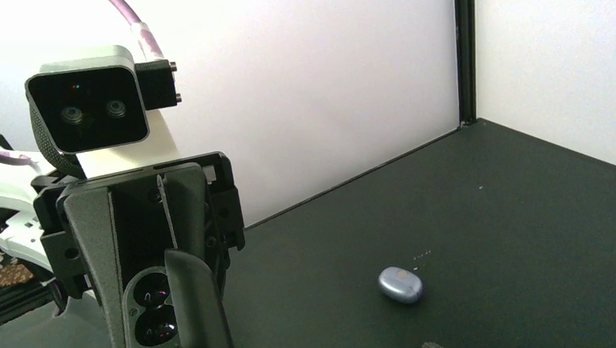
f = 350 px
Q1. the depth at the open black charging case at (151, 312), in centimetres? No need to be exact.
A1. 13 cm, roughly.

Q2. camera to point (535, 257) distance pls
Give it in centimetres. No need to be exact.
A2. The depth is 50 cm.

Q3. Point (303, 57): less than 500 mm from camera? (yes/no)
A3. No

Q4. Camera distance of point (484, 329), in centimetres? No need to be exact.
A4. Estimated at 44 cm.

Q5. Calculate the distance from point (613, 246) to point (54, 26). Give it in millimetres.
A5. Looks like 885 mm.

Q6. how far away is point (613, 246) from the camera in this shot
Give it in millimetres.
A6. The camera is 489 mm from point (613, 246).

